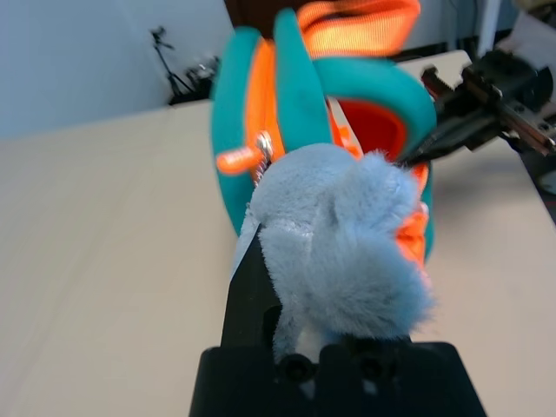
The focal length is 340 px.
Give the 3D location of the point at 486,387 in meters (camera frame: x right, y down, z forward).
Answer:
(0.165, 0.141, 0.271)

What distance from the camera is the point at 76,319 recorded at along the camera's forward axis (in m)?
0.41

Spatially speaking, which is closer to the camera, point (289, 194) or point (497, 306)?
point (289, 194)

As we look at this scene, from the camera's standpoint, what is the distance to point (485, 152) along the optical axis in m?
0.44

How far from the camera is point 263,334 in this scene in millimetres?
78

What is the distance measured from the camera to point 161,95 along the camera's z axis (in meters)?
2.26

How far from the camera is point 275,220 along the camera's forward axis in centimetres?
9.7

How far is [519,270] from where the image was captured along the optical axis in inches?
12.88

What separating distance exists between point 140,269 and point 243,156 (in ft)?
1.02

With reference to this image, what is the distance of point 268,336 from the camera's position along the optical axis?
0.270ft

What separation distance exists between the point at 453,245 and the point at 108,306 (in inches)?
15.92

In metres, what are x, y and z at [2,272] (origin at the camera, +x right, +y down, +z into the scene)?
(-0.404, 0.090, 0.497)

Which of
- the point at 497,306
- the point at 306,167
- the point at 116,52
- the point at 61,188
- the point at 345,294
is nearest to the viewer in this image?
the point at 345,294

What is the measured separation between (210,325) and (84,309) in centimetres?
17.3

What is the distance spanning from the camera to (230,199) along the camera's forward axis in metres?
0.23

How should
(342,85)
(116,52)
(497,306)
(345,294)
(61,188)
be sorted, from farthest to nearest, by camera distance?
1. (116,52)
2. (61,188)
3. (497,306)
4. (342,85)
5. (345,294)

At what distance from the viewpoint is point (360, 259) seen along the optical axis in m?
0.07

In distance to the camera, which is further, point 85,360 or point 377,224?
point 85,360

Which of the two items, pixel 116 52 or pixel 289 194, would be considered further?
pixel 116 52

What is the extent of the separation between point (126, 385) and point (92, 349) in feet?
0.22

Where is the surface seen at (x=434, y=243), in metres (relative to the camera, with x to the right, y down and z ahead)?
(0.168, 0.035, 0.368)

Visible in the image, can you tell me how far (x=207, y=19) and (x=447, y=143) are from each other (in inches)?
80.47

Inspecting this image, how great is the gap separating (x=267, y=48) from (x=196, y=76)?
2154 mm
